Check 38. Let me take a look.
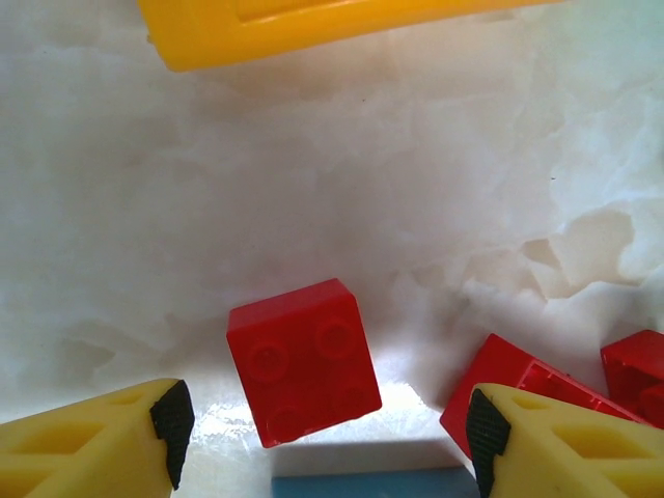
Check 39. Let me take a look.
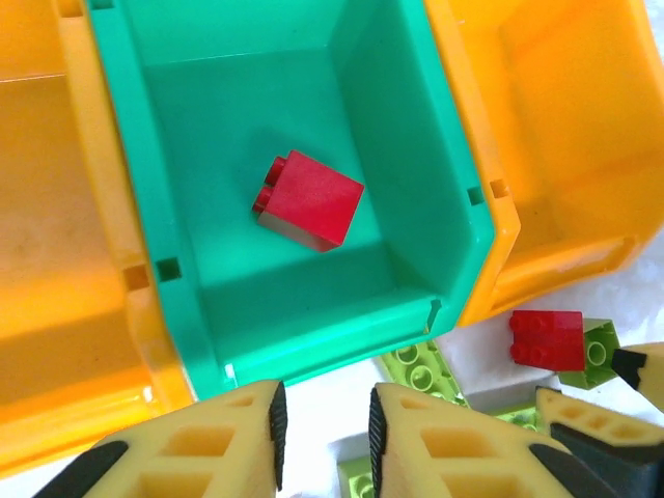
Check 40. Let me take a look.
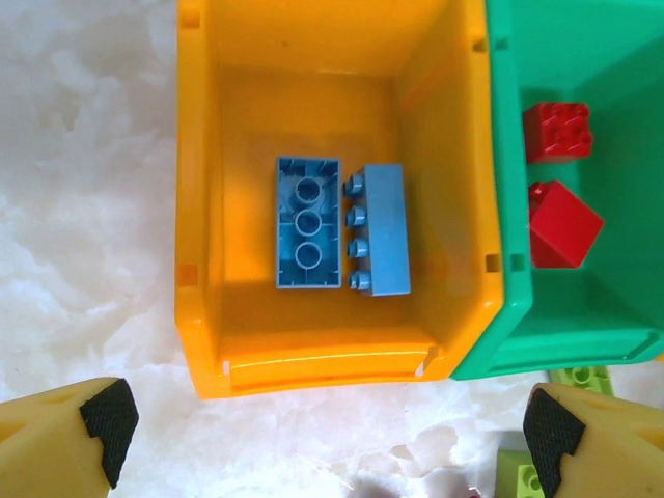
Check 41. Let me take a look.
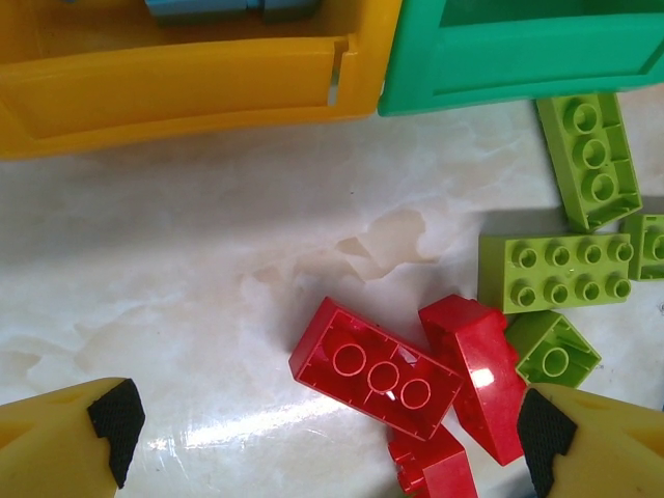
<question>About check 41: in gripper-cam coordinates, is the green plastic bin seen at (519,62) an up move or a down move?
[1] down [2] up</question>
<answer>2</answer>
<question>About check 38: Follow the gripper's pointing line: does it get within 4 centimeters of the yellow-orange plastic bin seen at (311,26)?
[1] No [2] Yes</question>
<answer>1</answer>
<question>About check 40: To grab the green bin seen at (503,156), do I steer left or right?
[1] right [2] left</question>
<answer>1</answer>
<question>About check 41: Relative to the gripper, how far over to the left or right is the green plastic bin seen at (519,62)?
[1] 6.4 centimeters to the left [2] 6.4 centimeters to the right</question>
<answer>2</answer>
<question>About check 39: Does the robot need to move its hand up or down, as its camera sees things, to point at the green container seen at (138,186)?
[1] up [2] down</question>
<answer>1</answer>
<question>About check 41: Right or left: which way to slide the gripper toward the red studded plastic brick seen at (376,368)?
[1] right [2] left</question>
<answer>1</answer>
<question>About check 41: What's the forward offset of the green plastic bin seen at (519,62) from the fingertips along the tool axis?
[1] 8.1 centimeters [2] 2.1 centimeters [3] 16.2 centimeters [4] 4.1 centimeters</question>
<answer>1</answer>
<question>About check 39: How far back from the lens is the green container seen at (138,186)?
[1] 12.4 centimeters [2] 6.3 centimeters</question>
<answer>1</answer>
